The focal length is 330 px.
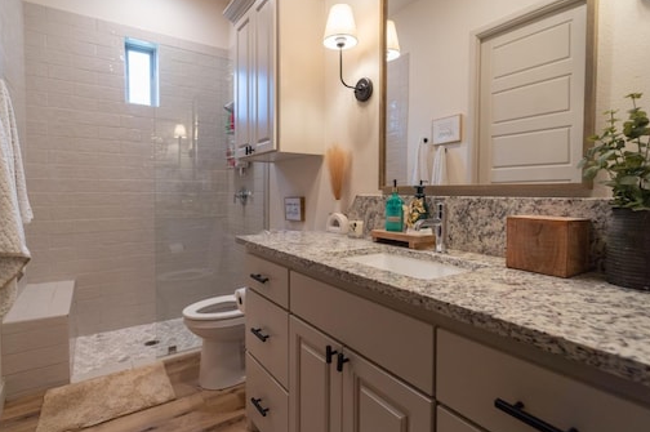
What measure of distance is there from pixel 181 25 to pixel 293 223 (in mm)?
2115

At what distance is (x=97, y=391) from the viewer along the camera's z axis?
1.86 metres

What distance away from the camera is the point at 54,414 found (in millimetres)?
1668

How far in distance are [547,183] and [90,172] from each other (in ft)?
9.70

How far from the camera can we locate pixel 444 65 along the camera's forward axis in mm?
1322

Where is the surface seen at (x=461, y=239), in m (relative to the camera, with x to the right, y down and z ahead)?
(0.50, 0.08, 1.27)

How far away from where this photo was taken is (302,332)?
1.15 meters

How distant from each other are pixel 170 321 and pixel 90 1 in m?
2.64

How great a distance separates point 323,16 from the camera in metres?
1.90

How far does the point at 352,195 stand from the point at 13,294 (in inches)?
65.2

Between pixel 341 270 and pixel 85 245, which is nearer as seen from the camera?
pixel 341 270

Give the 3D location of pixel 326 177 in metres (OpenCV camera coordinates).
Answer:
(0.00, -0.23, 1.95)

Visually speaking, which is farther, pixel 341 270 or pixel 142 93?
pixel 142 93

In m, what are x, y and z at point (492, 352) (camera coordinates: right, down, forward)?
(0.30, 0.25, 0.64)

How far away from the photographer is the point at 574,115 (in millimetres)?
1003

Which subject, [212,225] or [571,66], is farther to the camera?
[212,225]

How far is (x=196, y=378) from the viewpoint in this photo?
2.05 metres

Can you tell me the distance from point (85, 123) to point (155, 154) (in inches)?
21.6

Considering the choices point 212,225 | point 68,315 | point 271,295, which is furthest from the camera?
point 212,225

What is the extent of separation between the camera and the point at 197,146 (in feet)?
9.51

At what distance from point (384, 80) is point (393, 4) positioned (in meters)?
0.34

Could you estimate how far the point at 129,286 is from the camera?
2744mm

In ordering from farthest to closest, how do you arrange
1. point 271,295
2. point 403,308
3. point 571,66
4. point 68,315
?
point 68,315
point 271,295
point 571,66
point 403,308
